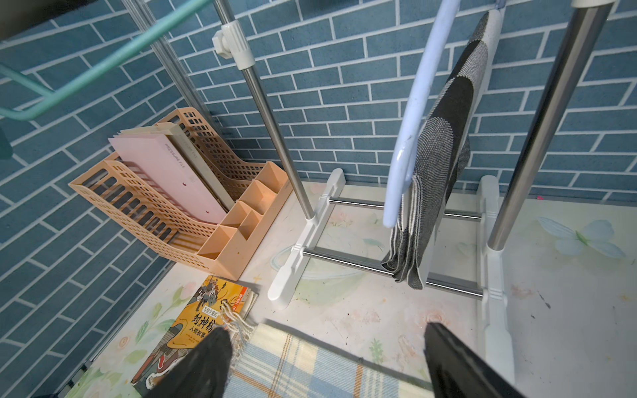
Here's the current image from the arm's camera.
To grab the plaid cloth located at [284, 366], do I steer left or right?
To bring the tool in line with the plaid cloth located at [284, 366], nudge it left.
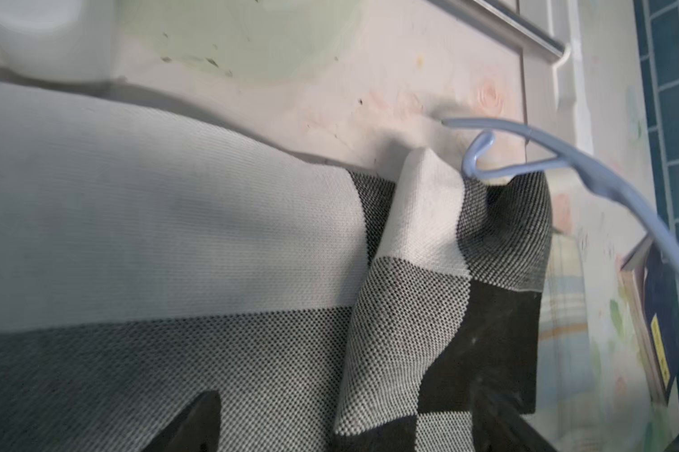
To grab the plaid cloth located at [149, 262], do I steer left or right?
To bring the tool in line with the plaid cloth located at [149, 262], nudge it left.
